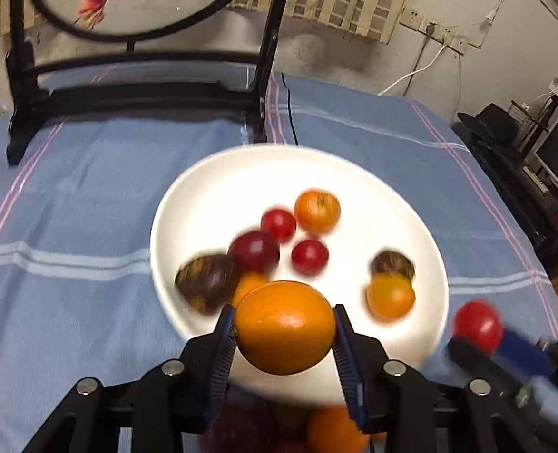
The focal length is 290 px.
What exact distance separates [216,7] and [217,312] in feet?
1.055

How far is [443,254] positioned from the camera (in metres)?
0.302

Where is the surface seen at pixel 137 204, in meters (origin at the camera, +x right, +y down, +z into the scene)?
(-0.137, -0.022, 0.260)

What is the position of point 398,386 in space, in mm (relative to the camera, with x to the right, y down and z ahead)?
(32, 42, 65)

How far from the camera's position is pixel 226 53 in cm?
30.9

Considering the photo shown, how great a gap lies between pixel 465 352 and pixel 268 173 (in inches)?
9.61

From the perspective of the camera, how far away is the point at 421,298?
0.771 feet

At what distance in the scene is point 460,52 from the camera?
2.938 ft

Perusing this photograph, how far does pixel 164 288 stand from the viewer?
0.173 m

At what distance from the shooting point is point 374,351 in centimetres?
8.3

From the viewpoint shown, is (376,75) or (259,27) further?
(376,75)

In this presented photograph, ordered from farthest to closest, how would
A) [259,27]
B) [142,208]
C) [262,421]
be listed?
[259,27]
[142,208]
[262,421]

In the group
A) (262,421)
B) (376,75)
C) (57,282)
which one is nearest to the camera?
(262,421)

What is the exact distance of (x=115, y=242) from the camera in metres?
0.226

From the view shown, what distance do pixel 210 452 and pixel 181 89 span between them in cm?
37.5

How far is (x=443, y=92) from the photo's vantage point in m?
1.029

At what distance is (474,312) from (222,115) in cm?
38.8

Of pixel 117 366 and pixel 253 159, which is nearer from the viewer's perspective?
pixel 117 366

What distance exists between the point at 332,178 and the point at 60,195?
295mm

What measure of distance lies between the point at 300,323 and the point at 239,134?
32.3cm

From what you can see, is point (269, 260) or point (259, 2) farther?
point (259, 2)

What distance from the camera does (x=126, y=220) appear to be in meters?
0.245

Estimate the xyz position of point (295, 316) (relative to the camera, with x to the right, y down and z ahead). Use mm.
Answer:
(5, 30, 95)
